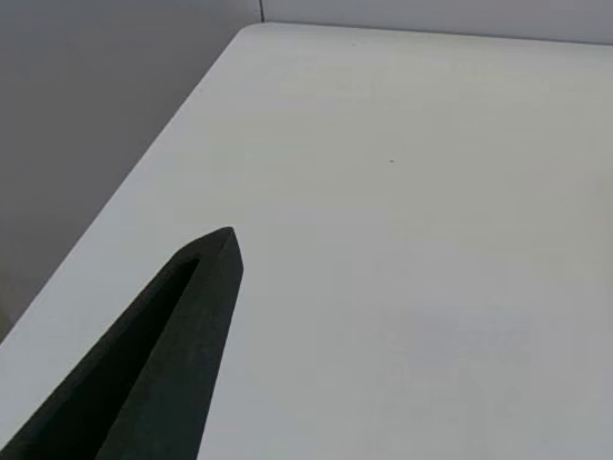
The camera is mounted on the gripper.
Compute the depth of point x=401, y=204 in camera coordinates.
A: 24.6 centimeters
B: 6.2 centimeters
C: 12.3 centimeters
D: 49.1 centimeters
D
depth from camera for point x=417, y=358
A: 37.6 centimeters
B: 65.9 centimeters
A
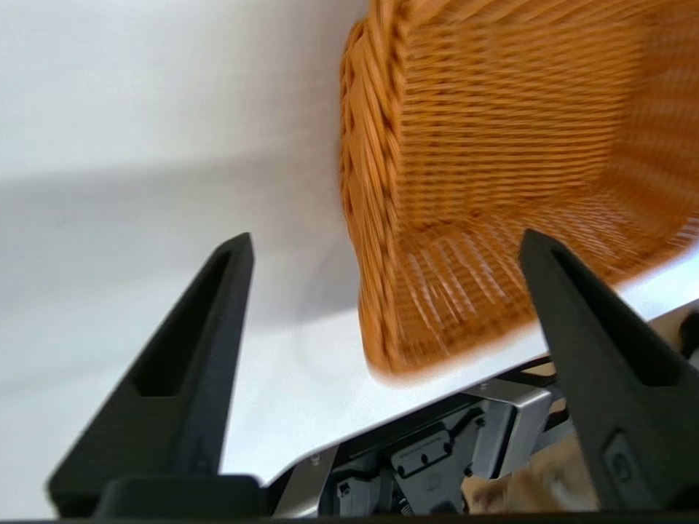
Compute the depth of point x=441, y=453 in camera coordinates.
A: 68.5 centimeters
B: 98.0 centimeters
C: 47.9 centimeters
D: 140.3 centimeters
C
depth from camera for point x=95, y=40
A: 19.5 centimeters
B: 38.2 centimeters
A
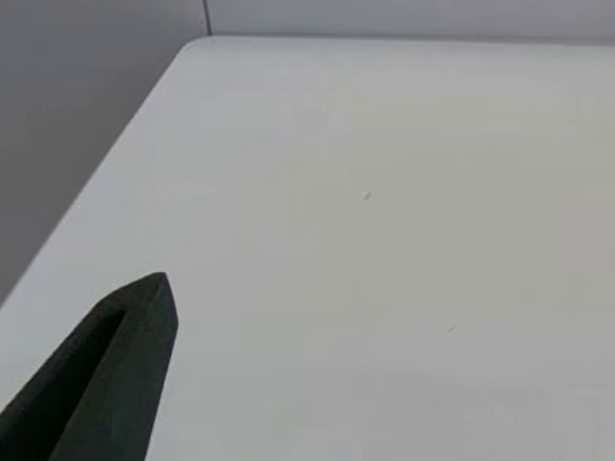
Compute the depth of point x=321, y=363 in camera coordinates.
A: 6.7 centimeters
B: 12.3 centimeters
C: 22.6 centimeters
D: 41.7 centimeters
D
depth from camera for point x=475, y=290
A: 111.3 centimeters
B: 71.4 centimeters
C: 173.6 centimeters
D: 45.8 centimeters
D
